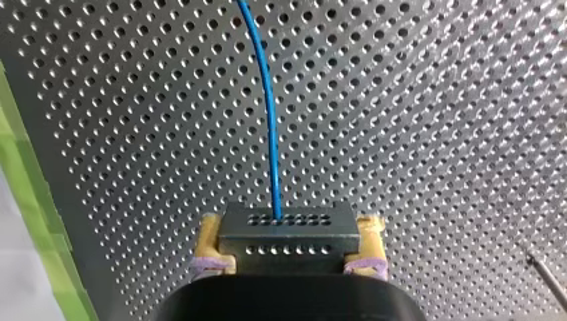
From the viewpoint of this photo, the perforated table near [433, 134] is 39.6 cm away.
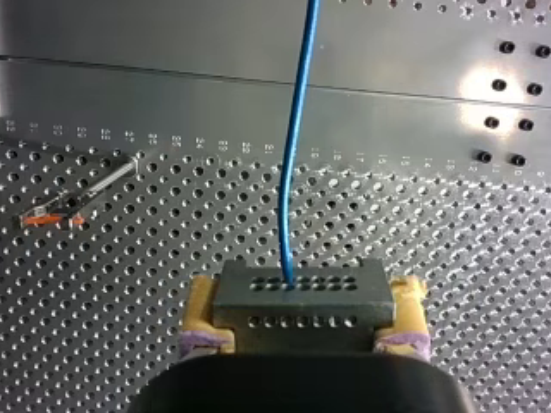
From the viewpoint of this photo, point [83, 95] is 44.4 cm away.
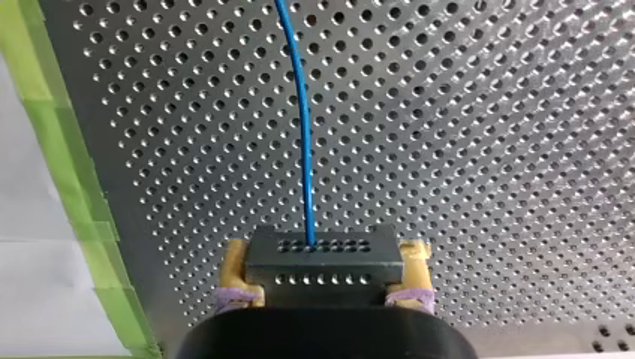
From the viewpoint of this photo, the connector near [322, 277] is 11.5 cm away.
